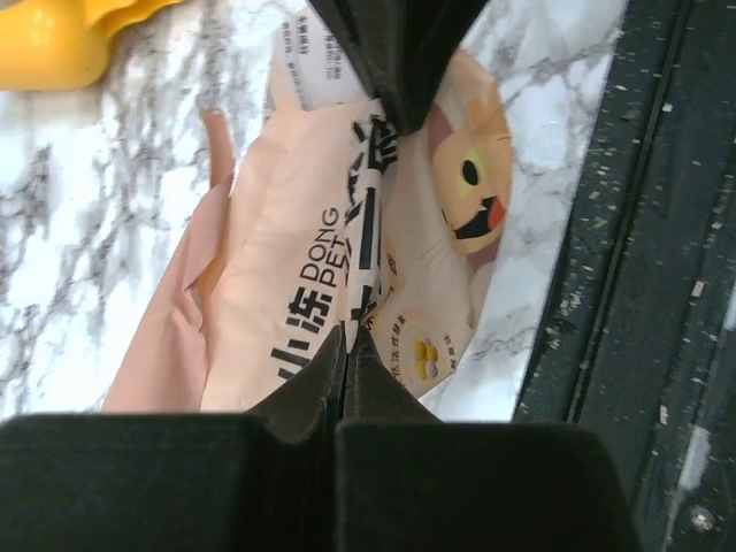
Am I right that point [163, 153] is closer to the camera than point [258, 300], or not?
nope

What is the Euclidean distance between point [258, 300] and point [163, 153]? Use m.
Point [258, 300] and point [163, 153] sit about 0.221 m from each other.

Please identify which of point [687, 146] and point [140, 62] is nearest the camera.
Depth-wise, of point [687, 146] and point [140, 62], the nearer is point [687, 146].

